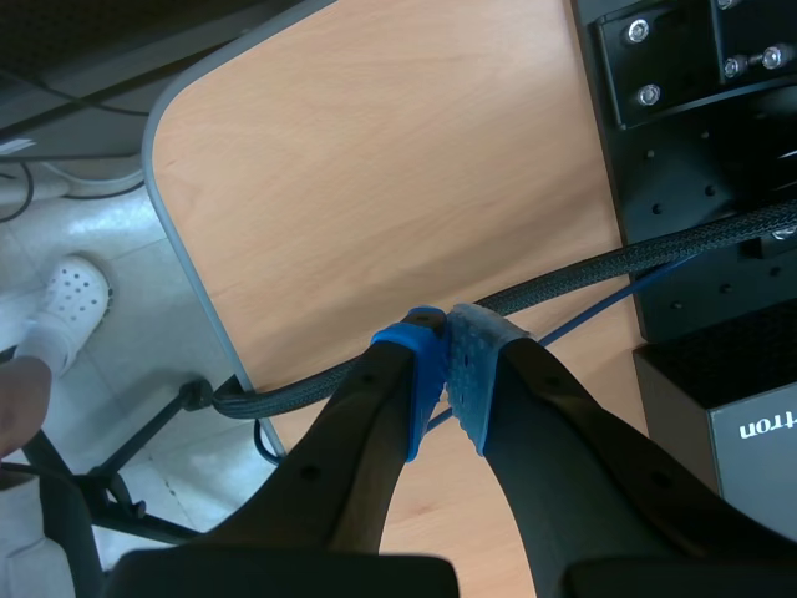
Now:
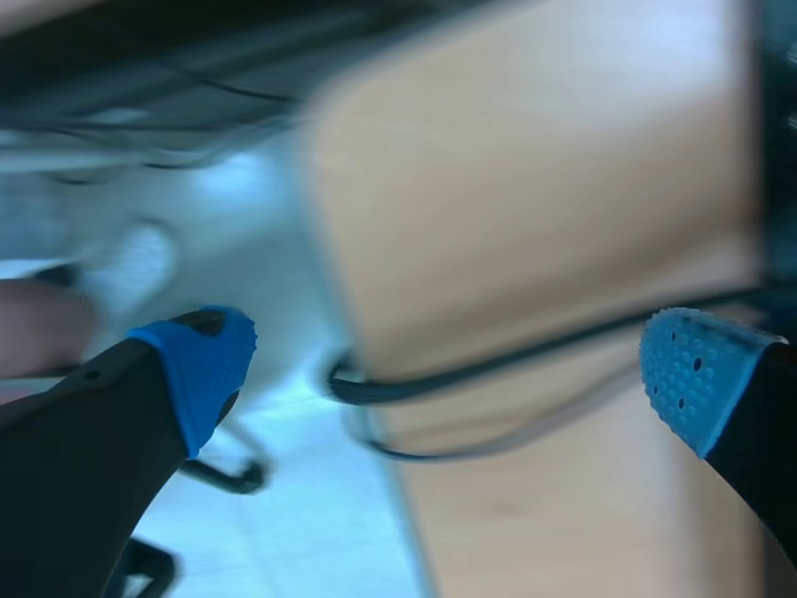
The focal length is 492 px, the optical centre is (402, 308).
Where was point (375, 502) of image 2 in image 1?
hidden
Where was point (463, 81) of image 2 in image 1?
[295, 75]
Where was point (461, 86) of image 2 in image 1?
[293, 81]
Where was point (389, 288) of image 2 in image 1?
[256, 294]
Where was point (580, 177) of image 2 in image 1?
[429, 161]
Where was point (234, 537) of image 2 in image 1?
hidden
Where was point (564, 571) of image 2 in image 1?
[486, 560]
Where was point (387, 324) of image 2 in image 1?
[261, 331]
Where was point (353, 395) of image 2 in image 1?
[234, 408]
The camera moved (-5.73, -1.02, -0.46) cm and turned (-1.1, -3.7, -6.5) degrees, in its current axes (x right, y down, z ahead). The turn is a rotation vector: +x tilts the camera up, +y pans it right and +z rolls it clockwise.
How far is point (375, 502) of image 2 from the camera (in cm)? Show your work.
Same point in image 1: hidden, so can't triangulate
Depth: about 127.0 cm
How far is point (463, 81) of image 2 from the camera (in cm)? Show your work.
Same point in image 1: (295, 75)
Lens distortion: small
Without the rotation = (295, 75) rotated by (1.1, 3.7, 6.5) degrees = (354, 57)
Shift in x = 354 - 463 = -109 px
Pixels from centre = 354 - 402 = -48 px
Depth = (focal length * move right - pixels from centre * move ahead) / shift = (492 * (-5.73) - (-48) * (-0.46)) / (-109) = (-2819.16 - 22.08) / (-109) = -2841.24 / (-109) = 26.1 cm
